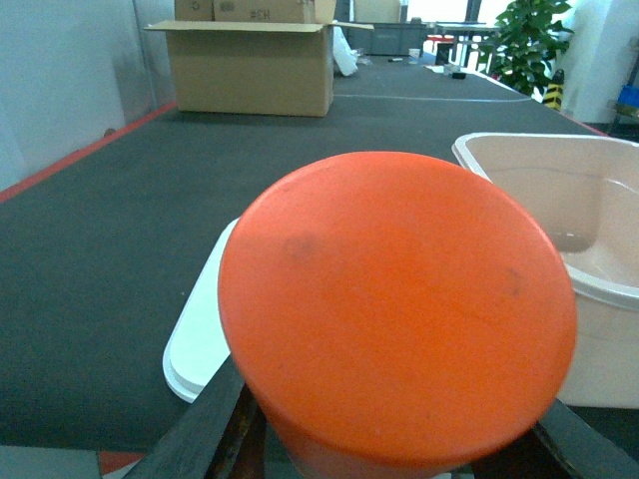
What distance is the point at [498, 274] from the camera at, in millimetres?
I'd say 64 mm.
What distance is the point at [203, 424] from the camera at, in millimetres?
I'd say 66 mm.
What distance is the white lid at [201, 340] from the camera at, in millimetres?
I'd say 391 mm.
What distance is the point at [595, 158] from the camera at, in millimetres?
I'd say 505 mm.
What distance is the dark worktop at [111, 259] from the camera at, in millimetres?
I'd say 527 mm.
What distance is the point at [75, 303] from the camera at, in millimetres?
I'd say 448 mm.
